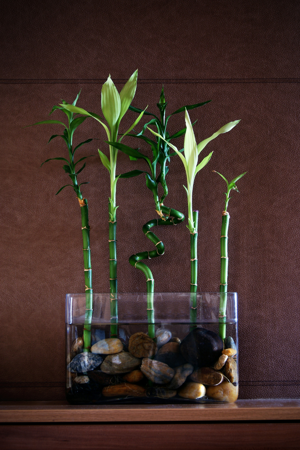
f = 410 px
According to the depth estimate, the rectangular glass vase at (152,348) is 478 millimeters from the camera.
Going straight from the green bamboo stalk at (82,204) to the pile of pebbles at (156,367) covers 231 millimeters.
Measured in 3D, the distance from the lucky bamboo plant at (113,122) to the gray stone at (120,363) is 296 millimeters.
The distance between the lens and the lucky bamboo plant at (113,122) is 519 millimeters.
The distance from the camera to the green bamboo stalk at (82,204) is 551 millimeters.
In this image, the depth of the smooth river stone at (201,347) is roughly 476 millimeters.
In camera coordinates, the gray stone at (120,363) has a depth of 476 millimeters.
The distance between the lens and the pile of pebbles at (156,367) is 473 millimeters.
